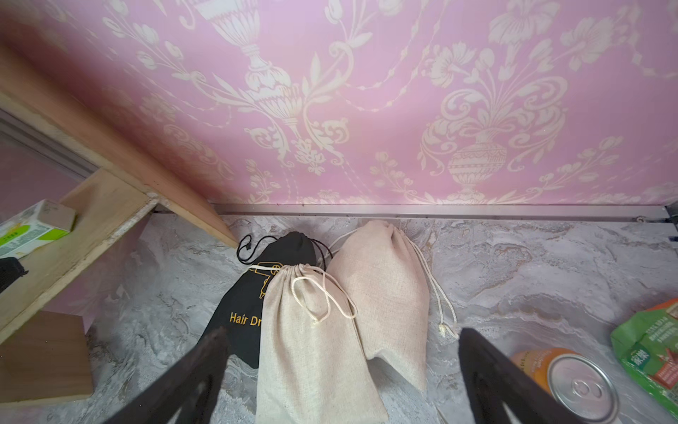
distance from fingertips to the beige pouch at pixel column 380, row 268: 11.8in
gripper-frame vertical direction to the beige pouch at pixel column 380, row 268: down
